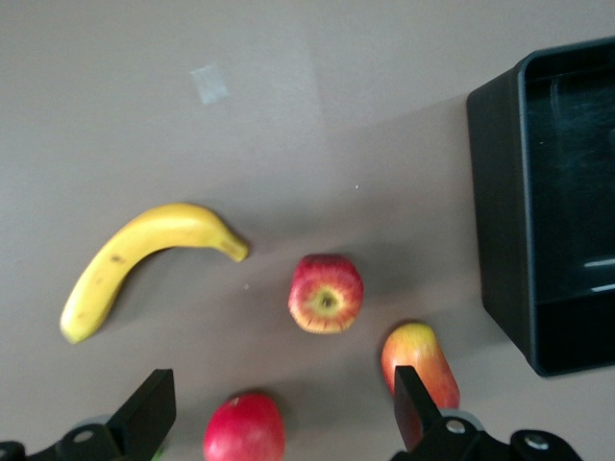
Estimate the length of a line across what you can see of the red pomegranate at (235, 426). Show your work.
Actual span: about 7.4 cm
Opposite edges: (207, 426), (283, 426)
Span in pixels = 283 - 207 = 76 px
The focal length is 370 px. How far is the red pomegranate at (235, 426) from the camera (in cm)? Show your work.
Distance from the camera = focal length * actual span / span in pixels = 370 * 7.4 / 76 = 36.0 cm
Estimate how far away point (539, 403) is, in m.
0.41
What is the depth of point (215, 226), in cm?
32.7
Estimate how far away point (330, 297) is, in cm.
31.2
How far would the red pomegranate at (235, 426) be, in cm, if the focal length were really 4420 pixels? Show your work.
Distance from the camera = focal length * actual span / span in pixels = 4420 * 7.4 / 76 = 430.4 cm
